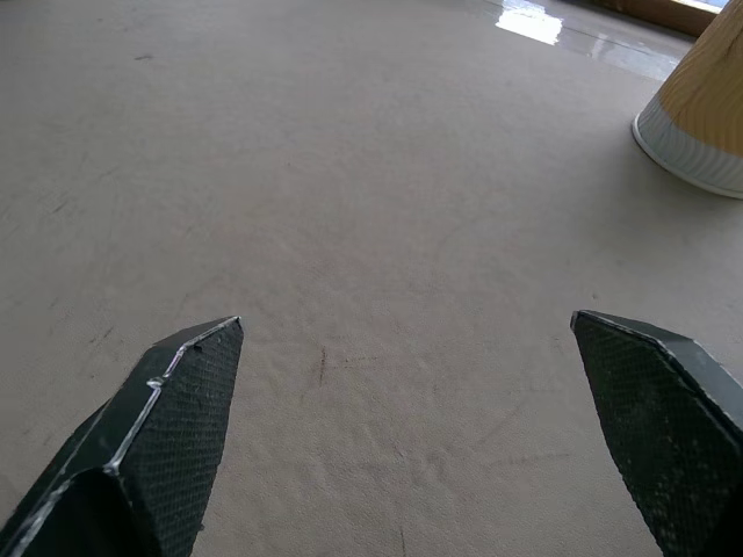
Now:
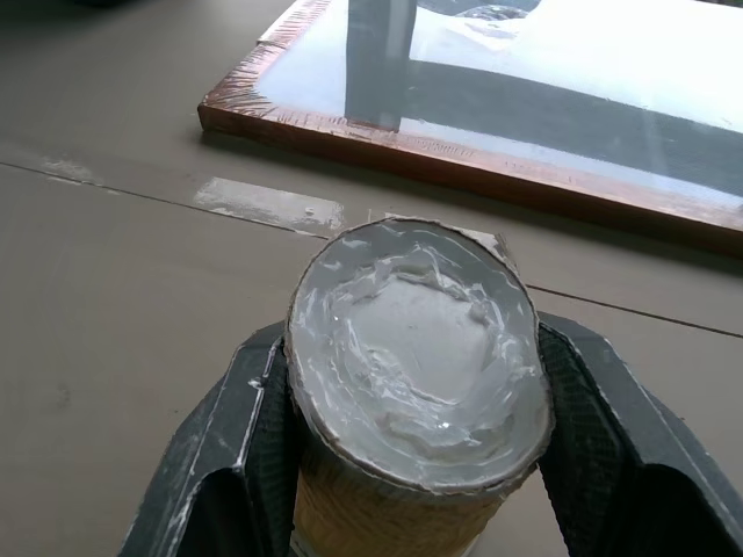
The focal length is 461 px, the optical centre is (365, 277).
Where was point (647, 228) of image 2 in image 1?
out of view
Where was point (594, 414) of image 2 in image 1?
on the gripper
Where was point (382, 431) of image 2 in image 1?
out of view
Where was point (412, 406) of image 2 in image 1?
out of view
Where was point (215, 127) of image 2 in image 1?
out of view
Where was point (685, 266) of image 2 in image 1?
out of view
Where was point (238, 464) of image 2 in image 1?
on the gripper
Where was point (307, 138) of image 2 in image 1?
out of view
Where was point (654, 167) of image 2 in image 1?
out of view
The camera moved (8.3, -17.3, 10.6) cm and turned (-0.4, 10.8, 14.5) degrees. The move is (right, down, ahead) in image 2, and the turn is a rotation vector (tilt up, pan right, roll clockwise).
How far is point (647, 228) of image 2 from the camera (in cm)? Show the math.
In image 1: out of view, so can't triangulate
Estimated depth ≈ 20.8 cm
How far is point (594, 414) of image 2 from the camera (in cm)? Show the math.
In image 1: it moves with the camera, so can't triangulate
Estimated depth ≈ 6.7 cm
